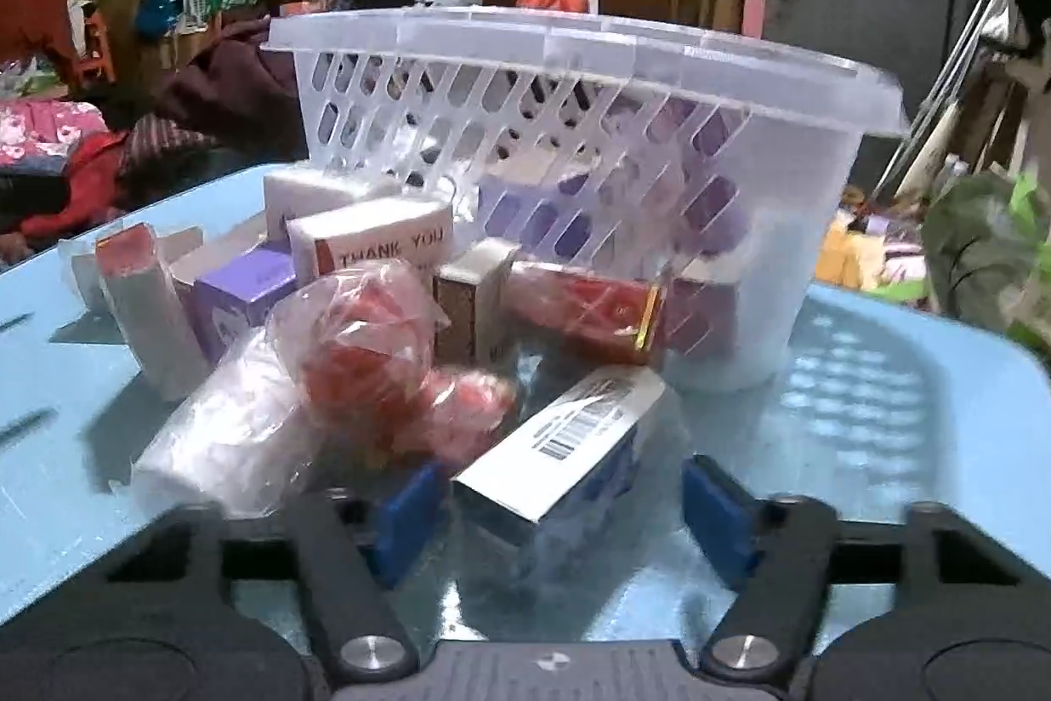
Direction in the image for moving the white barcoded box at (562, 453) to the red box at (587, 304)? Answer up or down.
Up
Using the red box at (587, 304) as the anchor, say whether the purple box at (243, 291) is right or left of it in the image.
Left
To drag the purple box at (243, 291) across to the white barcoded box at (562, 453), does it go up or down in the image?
Down
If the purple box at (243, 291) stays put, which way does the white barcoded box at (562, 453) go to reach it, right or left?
Left
